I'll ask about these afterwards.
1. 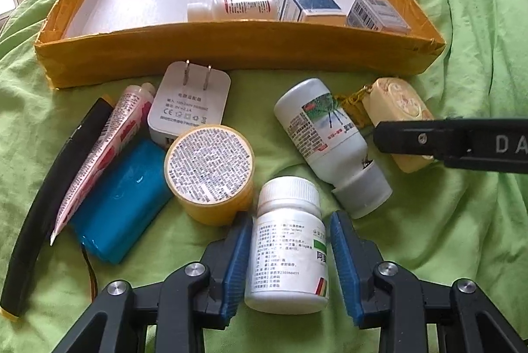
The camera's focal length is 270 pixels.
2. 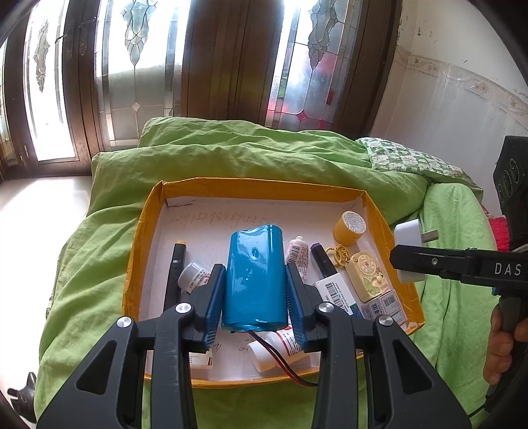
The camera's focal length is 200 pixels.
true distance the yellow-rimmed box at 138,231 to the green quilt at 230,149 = 186 mm
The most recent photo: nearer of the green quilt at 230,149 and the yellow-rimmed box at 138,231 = The yellow-rimmed box
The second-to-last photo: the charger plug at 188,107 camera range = 135 mm
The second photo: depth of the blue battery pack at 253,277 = 105 mm
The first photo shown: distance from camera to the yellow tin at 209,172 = 109 mm
